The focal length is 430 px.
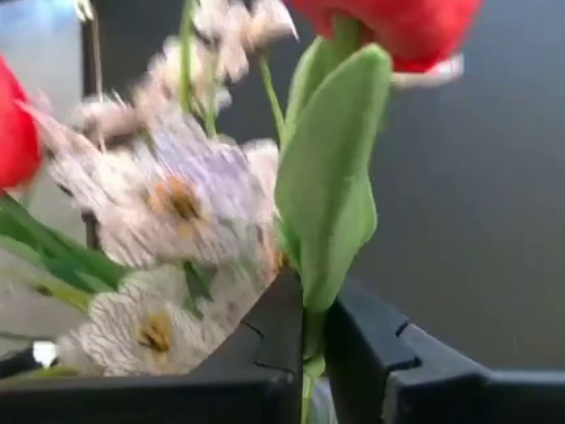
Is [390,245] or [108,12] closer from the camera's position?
[390,245]

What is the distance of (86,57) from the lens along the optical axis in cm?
60.7

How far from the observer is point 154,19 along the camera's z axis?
627 millimetres

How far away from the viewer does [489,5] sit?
0.55 meters

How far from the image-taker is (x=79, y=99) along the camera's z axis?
1.858ft

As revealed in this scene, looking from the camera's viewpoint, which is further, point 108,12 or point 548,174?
point 108,12

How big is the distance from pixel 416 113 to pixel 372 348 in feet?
1.48

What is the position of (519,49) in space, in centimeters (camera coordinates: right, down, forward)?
(27.8, -19.1, 50.3)

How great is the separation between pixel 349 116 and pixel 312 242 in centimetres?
2.5

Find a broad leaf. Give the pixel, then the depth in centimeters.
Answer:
(331, 202), 7.7 centimeters

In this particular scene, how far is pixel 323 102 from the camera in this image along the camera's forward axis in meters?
0.07

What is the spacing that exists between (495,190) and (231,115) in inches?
11.82

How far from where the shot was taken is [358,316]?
0.08 m

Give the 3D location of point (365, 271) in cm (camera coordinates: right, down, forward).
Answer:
(7.6, 5.5, 39.4)

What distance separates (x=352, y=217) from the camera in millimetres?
81

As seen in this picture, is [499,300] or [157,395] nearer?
[157,395]

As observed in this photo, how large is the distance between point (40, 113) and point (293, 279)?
0.297ft

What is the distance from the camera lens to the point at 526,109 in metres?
0.46
